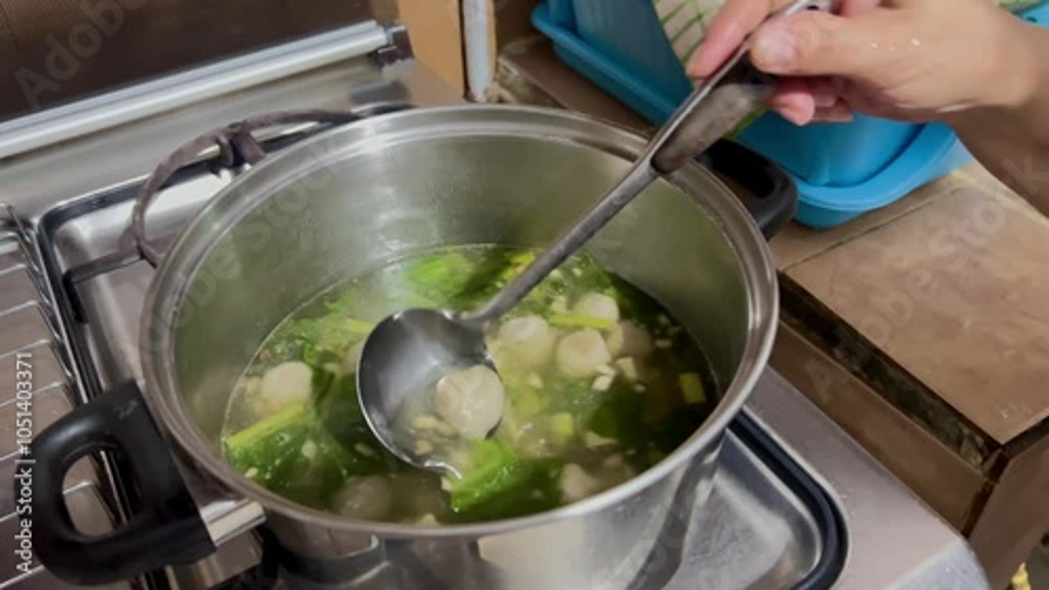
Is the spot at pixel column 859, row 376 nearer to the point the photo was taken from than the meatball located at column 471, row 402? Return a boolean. false
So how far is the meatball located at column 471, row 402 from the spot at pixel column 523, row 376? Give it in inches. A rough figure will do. 2
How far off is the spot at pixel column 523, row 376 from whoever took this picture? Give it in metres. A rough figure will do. 0.66
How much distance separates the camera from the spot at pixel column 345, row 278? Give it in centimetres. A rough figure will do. 70
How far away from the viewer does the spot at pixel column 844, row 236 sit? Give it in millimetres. 819
